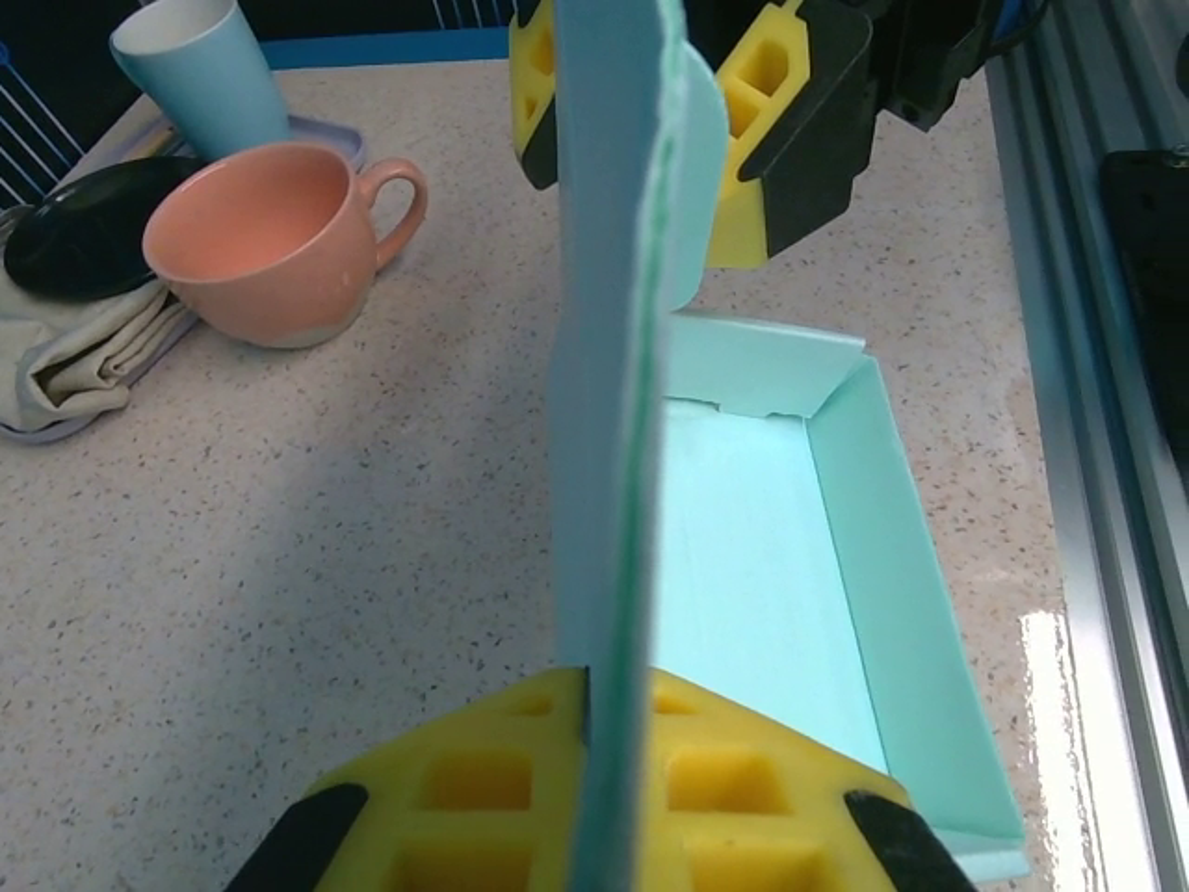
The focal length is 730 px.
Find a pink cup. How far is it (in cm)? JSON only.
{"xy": [262, 242], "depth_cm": 43.5}
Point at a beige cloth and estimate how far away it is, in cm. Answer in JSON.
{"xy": [71, 357], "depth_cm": 39.4}
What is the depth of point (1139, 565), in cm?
28.6
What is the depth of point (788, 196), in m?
0.171
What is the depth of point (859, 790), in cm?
6.2
